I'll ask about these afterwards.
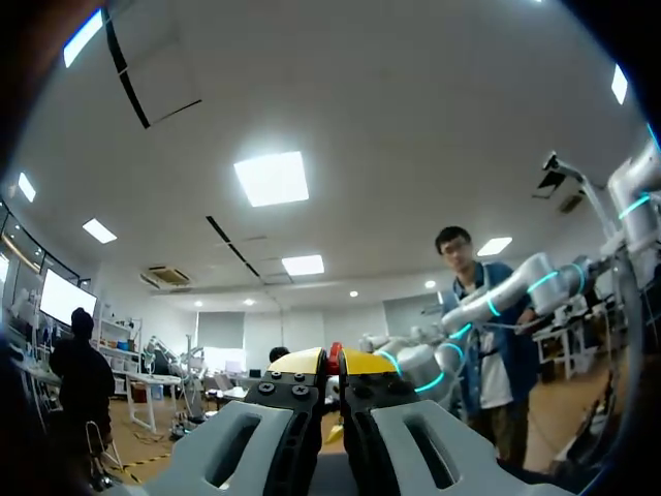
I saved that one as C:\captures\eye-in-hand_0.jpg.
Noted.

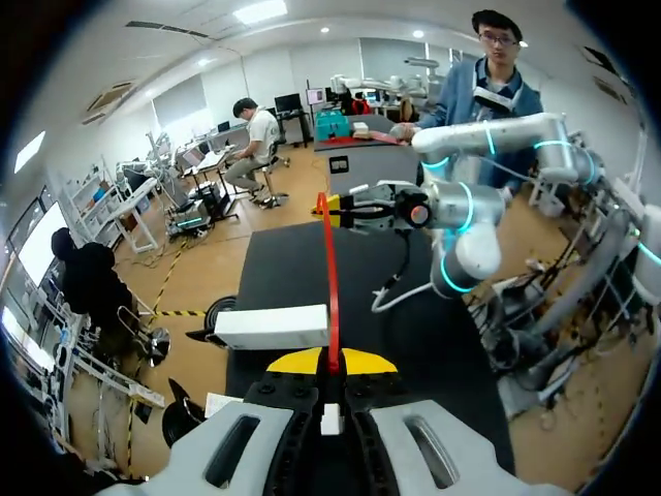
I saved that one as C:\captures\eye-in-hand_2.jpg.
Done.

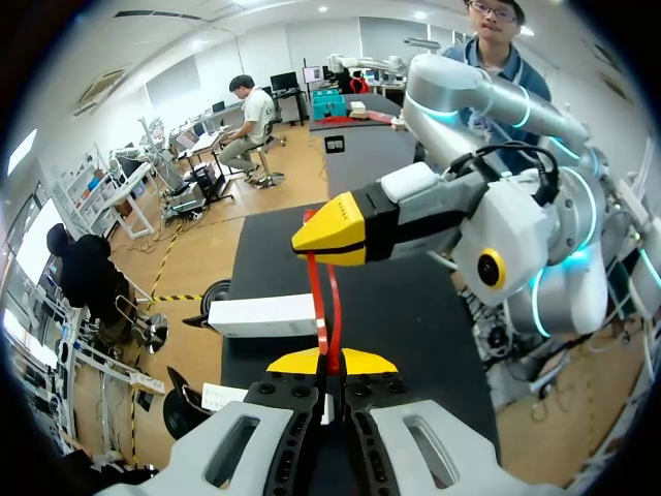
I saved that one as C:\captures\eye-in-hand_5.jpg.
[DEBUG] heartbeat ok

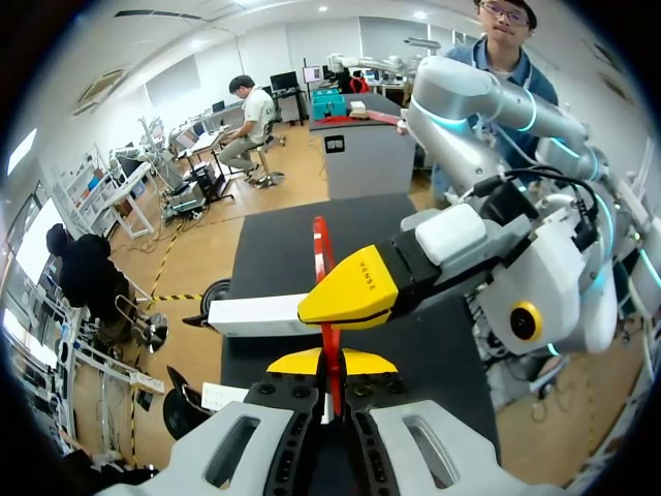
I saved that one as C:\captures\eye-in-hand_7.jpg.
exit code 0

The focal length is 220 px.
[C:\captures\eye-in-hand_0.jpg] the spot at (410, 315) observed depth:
17.1 ft
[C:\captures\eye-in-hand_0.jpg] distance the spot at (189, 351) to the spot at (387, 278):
11.9 ft
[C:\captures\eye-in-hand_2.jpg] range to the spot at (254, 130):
5.7 ft
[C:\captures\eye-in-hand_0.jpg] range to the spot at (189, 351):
7.4 ft
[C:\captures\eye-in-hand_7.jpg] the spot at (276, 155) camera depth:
10.0 ft
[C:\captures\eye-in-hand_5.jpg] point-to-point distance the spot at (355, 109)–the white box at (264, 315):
6.0 ft
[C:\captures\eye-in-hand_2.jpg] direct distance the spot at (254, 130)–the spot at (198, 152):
2.9 ft
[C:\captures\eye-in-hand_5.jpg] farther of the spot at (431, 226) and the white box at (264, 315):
The white box at (264, 315)
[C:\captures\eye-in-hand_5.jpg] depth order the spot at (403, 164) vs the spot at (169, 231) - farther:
The spot at (169, 231)
